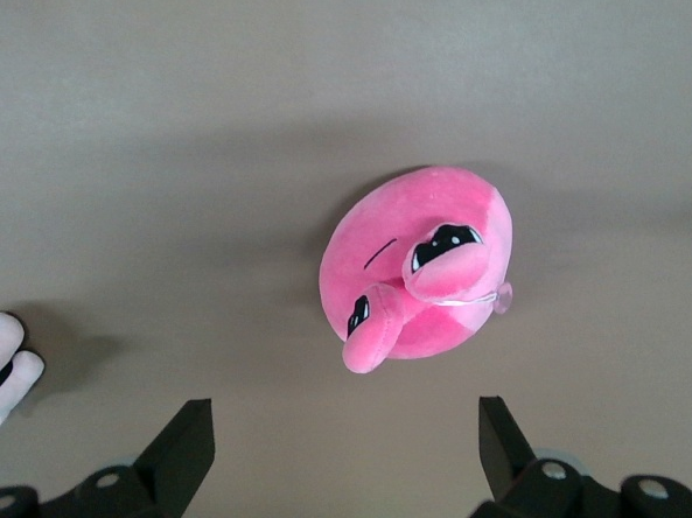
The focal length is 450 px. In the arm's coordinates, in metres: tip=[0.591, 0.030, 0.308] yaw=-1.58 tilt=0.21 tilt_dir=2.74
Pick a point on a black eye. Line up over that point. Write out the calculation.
Black eye: at (362, 310)
Where the gripper would land: (380, 235)
Error right in the picture ~ -0.009 m
Error up in the picture ~ -0.033 m
Picture right, in the arm's axes = (cos(yaw), sin(yaw)) = (cos(-1.58), sin(-1.58)) = (-0.009, -1.000)
Picture up, in the arm's axes = (-sin(yaw), cos(yaw)) = (1.000, -0.009)
Move = error right * picture right + error up * picture up = -0.009 * (-0.009, -1.000) + (-0.033) * (1.000, -0.009) = (-0.033, 0.009) m
Goal = tip + move = (0.591, 0.030) + (-0.033, 0.009) = (0.558, 0.039) m
Length of the move = sqrt((-0.033)**2 + 0.009**2) = 0.034 m
Lined up before the move (within 0.02 m)? 0.034 >= 0.02, so no
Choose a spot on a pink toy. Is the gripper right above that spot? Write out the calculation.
Pink toy: at (416, 258)
Where the gripper would land: (380, 235)
Error right in the picture ~ 0.028 m
Error up in the picture ~ 0.004 m
Picture right, in the arm's axes = (cos(yaw), sin(yaw)) = (cos(-1.58), sin(-1.58)) = (-0.009, -1.000)
Picture up, in the arm's axes = (-sin(yaw), cos(yaw)) = (1.000, -0.009)
Move = error right * picture right + error up * picture up = 0.028 * (-0.009, -1.000) + 0.004 * (1.000, -0.009) = (0.004, -0.028) m
Goal = tip + move = (0.591, 0.030) + (0.004, -0.028) = (0.595, 0.002) m
Length of the move = sqrt(0.004**2 + (-0.028)**2) = 0.028 m
Lined up (within 0.02 m)? 0.028 >= 0.02, so no
